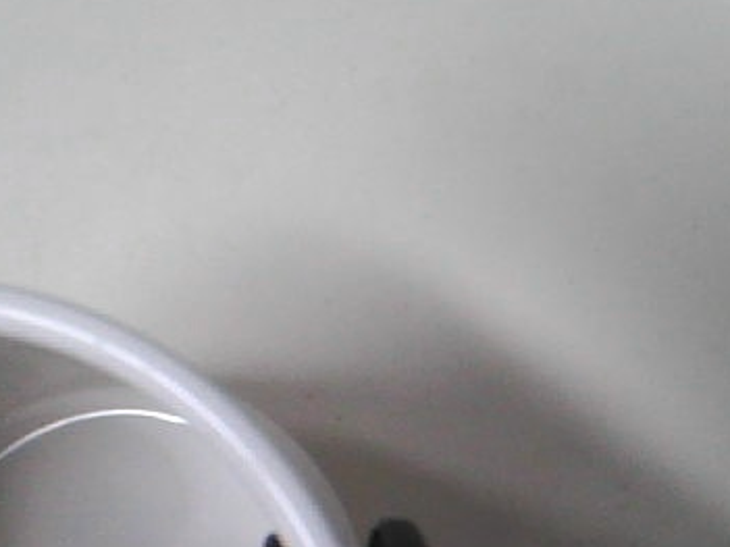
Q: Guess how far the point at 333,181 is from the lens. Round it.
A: 20 cm
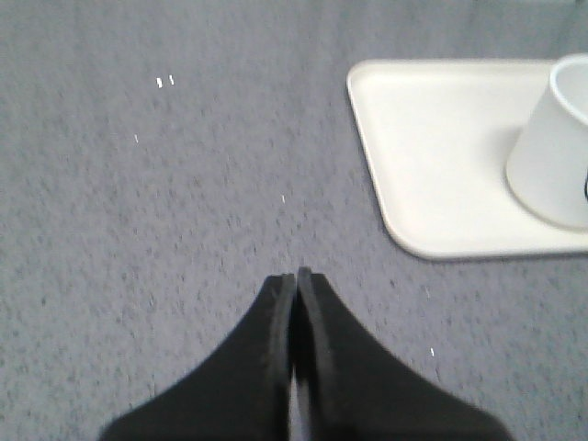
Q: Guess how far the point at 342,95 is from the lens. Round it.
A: 43 cm
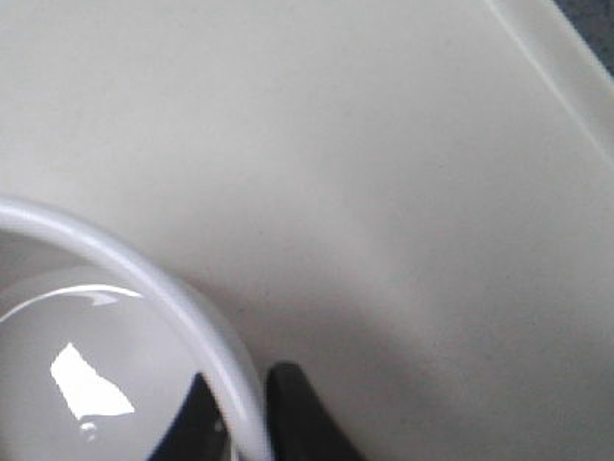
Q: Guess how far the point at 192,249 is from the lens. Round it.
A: 20 cm
